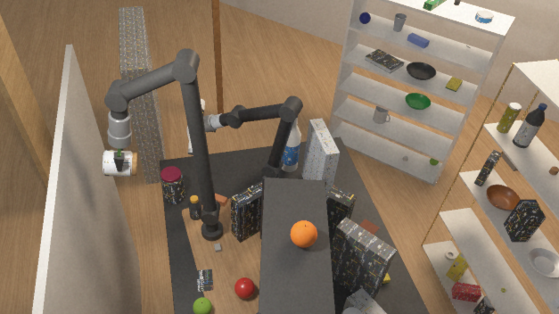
### Measure the straight-line distance from the card at <205, 280> to the bottle at <194, 208>. Give it in m.
0.29 m

### Would the surface at <319, 212> be more than 3 m from the camera in this shot? (yes/no)
No

### Judge whether the surface at <284, 277> lies more than 2 m away from the camera. (yes/no)
No

### Which is farther from the spot the photo was taken from, the surface at <407, 218> or the bottle at <194, 208>?
The surface at <407, 218>

